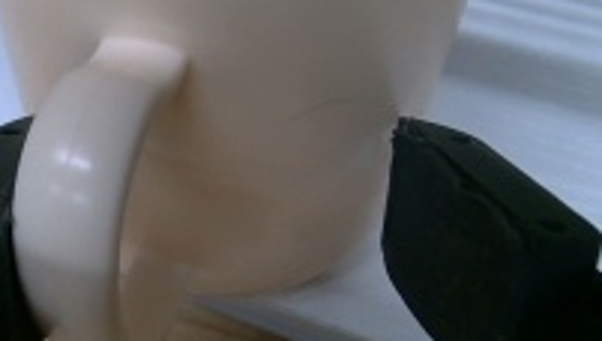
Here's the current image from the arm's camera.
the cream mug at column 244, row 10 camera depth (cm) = 7.1
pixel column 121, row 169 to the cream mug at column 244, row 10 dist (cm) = 2.2
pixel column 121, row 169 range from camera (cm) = 6.4
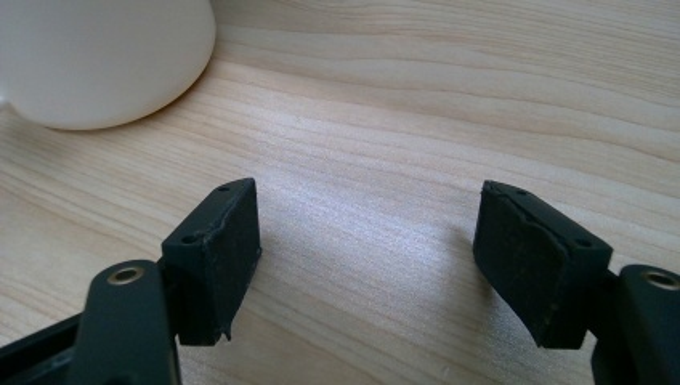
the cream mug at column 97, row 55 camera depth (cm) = 10.4
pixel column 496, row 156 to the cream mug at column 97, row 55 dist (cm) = 13.2
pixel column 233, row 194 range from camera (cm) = 7.9
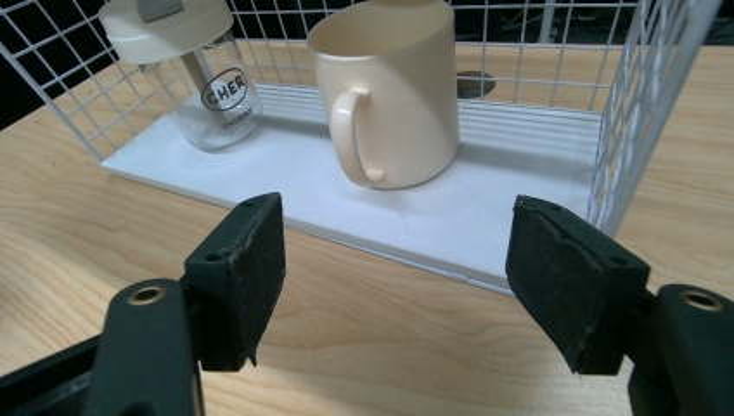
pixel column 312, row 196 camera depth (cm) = 25.6
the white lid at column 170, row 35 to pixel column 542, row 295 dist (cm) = 26.0
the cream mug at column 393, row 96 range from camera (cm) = 19.4
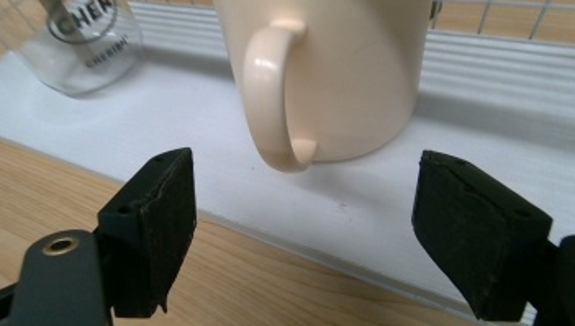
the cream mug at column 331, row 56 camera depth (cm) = 11.7
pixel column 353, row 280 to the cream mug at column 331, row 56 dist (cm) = 9.1
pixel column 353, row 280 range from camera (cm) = 14.9
